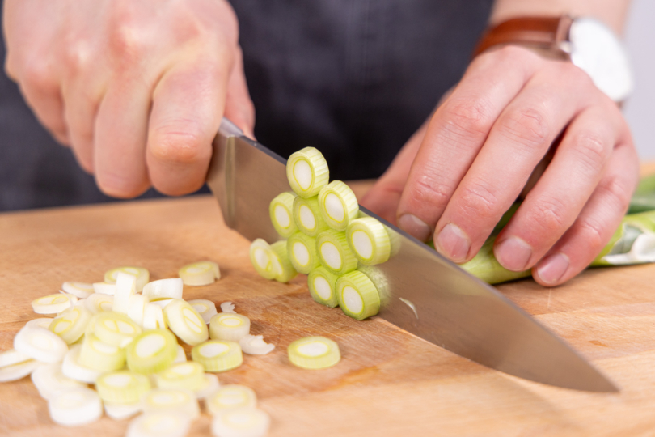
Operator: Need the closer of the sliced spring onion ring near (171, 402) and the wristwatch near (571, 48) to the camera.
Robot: the sliced spring onion ring
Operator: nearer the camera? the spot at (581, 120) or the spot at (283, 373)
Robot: the spot at (283, 373)
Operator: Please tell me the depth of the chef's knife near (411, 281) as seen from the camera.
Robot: roughly 0.340 m
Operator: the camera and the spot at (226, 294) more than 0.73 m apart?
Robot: nope
